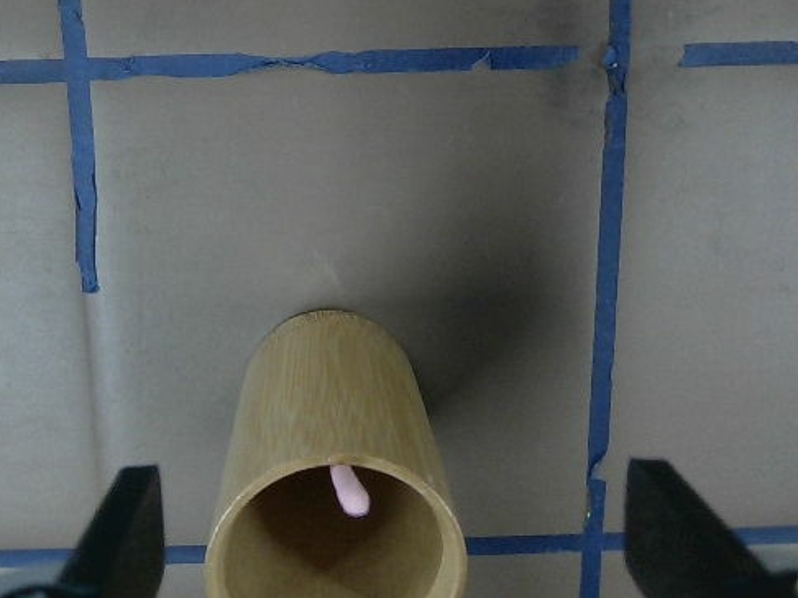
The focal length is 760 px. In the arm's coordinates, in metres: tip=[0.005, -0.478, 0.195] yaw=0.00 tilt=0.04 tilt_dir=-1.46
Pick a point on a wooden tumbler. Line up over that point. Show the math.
Wooden tumbler: at (332, 398)
Going straight down, the gripper lands at: (359, 277)
Error right in the image ≈ -0.012 m
Error up in the image ≈ -0.022 m
Image right, in the arm's axes = (cos(yaw), sin(yaw)) = (cos(0.00), sin(0.00)) = (1.000, 0.000)
Image up, in the arm's axes = (-sin(yaw), cos(yaw)) = (0.000, 1.000)
Move = error right · image right + error up · image up = -0.012 · (1.000, 0.000) + (-0.022) · (0.000, 1.000) = (-0.012, -0.022) m
New position = tip + move = (0.005, -0.478) + (-0.012, -0.022) = (-0.007, -0.500) m
Length of the move = √((-0.012)² + (-0.022)²) = 0.025 m
Lined up before the move (within 0.02 m)? 0.025 ≥ 0.02, so no
